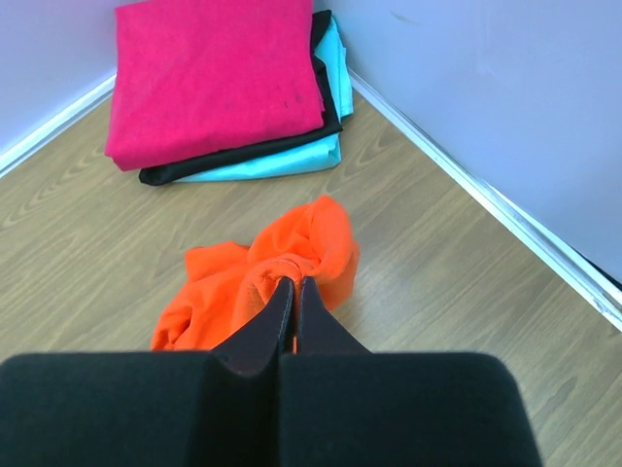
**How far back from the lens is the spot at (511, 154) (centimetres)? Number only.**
36

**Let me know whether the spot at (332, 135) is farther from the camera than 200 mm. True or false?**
True.

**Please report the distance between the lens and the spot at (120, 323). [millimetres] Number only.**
398

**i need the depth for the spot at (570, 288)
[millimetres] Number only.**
356

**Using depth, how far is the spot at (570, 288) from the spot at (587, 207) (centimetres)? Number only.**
8

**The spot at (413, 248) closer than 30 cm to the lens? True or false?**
False.

